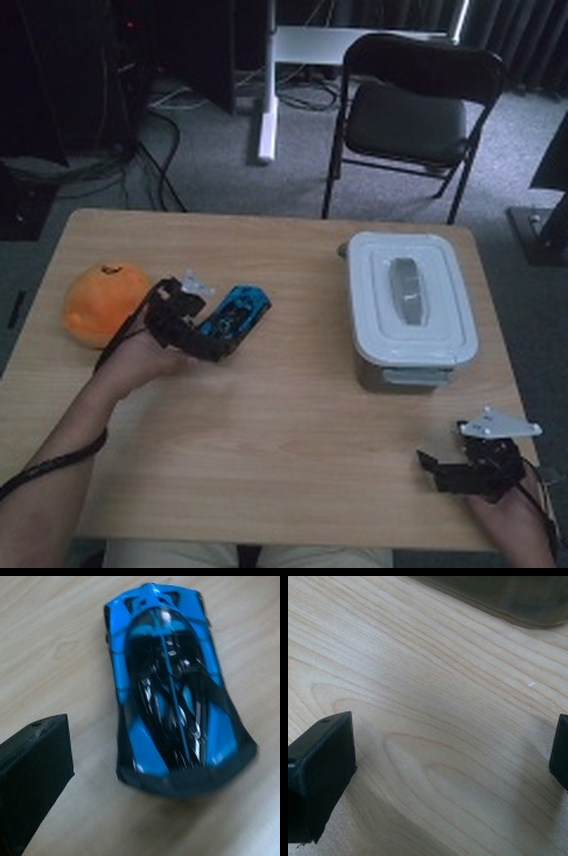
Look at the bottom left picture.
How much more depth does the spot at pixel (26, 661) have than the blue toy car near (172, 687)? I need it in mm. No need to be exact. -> Approximately 67 mm.
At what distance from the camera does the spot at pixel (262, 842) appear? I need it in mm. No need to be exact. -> It's roughly 129 mm from the lens.
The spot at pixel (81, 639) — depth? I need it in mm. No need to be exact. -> Maybe 192 mm.
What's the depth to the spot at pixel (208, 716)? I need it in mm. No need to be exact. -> Maybe 117 mm.
